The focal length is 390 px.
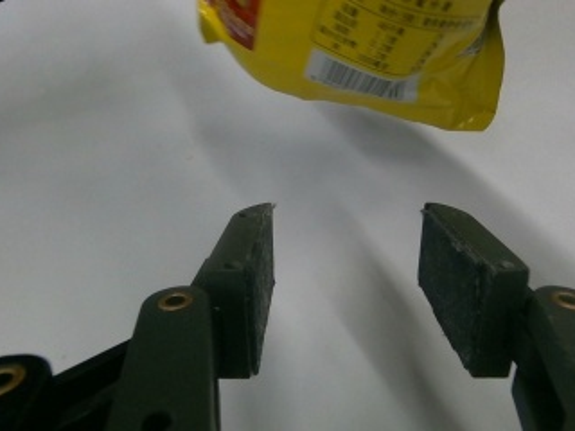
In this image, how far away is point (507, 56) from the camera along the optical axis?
0.574 ft

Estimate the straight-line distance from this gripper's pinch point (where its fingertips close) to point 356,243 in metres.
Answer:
0.033

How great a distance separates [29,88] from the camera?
0.251 metres

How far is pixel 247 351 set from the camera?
0.244ft

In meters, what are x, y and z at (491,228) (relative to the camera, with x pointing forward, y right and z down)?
(0.133, 0.072, 0.005)

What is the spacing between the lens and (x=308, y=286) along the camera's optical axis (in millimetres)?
139

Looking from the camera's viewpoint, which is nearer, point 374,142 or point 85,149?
point 374,142

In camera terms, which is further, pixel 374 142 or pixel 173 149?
pixel 173 149

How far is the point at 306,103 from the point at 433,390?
135 millimetres

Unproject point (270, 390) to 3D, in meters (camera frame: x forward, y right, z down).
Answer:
(0.123, -0.005, 0.055)

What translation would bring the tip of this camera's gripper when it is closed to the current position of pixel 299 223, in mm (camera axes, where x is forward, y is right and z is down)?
(42, -13, -3)

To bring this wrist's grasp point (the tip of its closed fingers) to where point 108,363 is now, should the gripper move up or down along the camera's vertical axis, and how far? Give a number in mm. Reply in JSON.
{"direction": "down", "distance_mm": 18}

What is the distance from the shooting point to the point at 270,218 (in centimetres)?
10.1

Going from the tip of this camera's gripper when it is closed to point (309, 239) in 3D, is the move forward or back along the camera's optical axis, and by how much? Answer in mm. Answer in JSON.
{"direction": "forward", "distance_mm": 37}

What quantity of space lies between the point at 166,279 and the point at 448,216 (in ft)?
0.360

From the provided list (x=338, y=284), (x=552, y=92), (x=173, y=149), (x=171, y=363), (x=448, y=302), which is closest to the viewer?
(x=171, y=363)

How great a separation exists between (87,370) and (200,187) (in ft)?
0.389

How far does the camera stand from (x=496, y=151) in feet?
0.490

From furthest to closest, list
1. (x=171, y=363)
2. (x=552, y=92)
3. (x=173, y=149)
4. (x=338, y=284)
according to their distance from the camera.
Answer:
(x=173, y=149) > (x=552, y=92) > (x=338, y=284) > (x=171, y=363)

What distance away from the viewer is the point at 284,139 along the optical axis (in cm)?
17.9

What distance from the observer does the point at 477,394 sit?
0.108 m

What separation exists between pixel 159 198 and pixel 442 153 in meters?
0.124

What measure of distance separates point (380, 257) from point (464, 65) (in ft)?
0.222

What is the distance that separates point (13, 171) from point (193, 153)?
10.1cm

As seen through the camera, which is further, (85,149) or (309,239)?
(85,149)

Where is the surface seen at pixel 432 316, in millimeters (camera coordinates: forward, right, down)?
(122, 47, 33)

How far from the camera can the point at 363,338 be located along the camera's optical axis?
0.124 m
